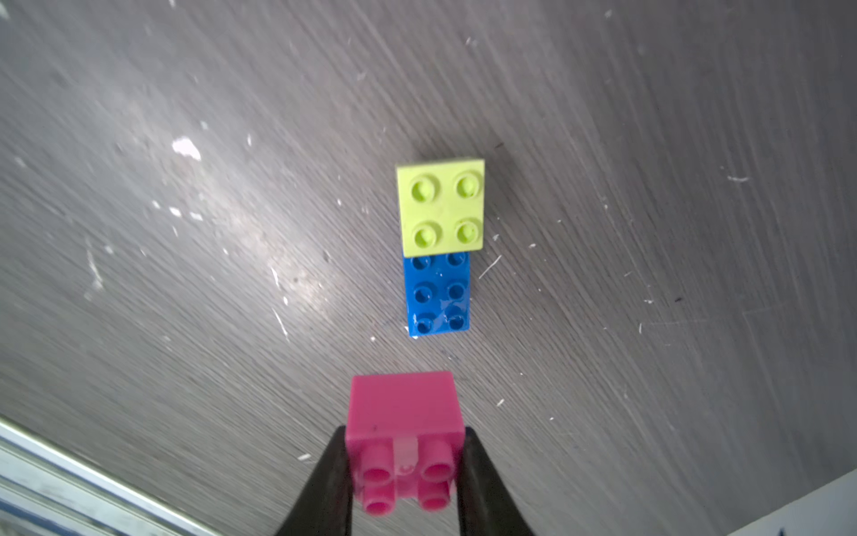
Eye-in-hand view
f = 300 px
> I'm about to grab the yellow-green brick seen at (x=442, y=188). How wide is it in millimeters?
31 mm
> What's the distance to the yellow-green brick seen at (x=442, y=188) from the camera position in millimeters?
107 mm
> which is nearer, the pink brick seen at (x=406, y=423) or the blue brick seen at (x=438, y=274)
The pink brick
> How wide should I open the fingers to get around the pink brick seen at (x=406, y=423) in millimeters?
32 mm
